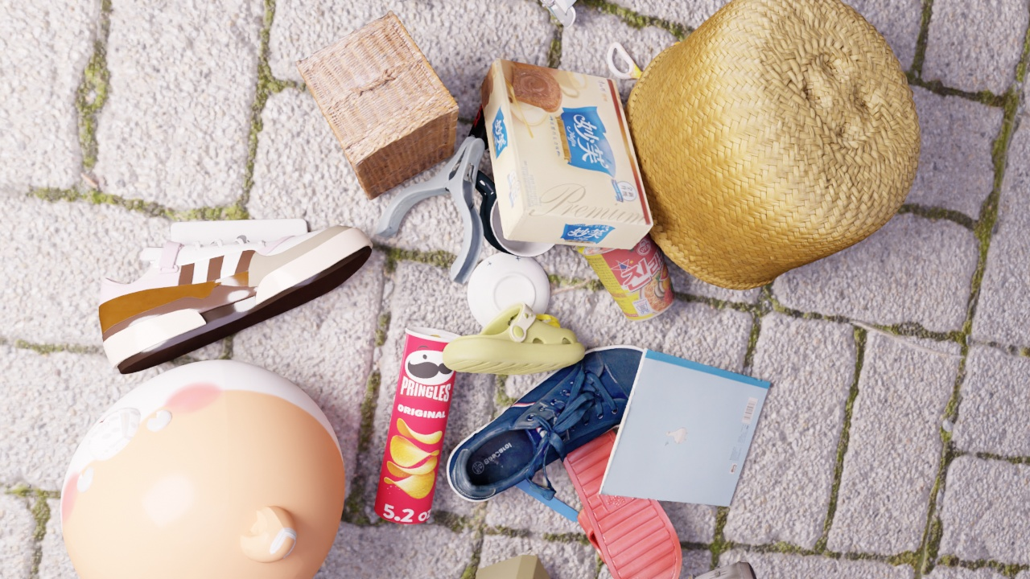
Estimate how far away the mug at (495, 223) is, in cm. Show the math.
Opposite edges: (476, 174), (548, 250)
Physical span across the view ~ 12.1 cm
Apparent span = sqrt((548 - 476)**2 + (250 - 174)**2) = 105 px
Focal length ~ 740 px
Distance from the camera = focal length * physical span / apparent span = 740 * 12.1 / 105 = 85.3 cm
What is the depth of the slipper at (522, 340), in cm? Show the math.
Opposite edges: (443, 349), (584, 349)
Physical span across the view ~ 16.5 cm
Apparent span = 584 - 443 = 141 px
Distance from the camera = focal length * physical span / apparent span = 740 * 16.5 / 141 = 86.6 cm
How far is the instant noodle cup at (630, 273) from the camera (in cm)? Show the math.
Opposite edges: (591, 247), (644, 320)
Physical span across the view ~ 11.0 cm
Apparent span = sqrt((644 - 591)**2 + (320 - 247)**2) = 90 px
Distance from the camera = focal length * physical span / apparent span = 740 * 11.0 / 90 = 90.4 cm
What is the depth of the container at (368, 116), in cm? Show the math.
Opposite edges: (348, 34), (423, 171)
Physical span across the view ~ 16.2 cm
Apparent span = sqrt((423 - 348)**2 + (171 - 34)**2) = 156 px
Distance from the camera = focal length * physical span / apparent span = 740 * 16.2 / 156 = 76.8 cm
